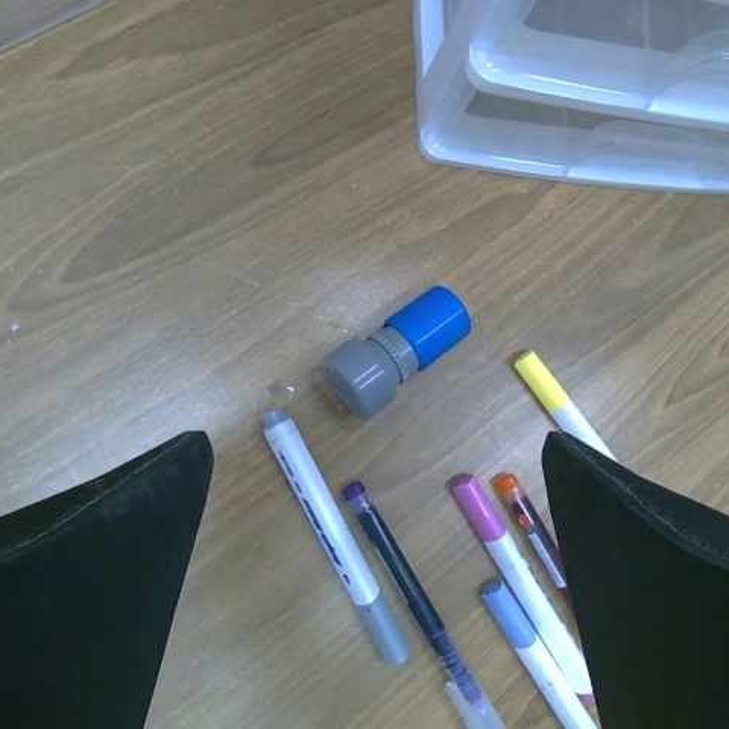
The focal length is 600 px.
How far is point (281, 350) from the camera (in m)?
0.266
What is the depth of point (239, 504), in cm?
25.5
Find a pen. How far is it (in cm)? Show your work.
Pixel: (283, 436)
Opposite edges: (269, 410), (400, 662)
Size in pixels = sqrt((400 - 269)^2 + (662 - 410)^2) = 284 px
True size ≈ 12.2 cm
Distance = focal length * true size / size in pixels = 600 * 12.2 / 284 = 25.8 cm
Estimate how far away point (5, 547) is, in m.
0.079
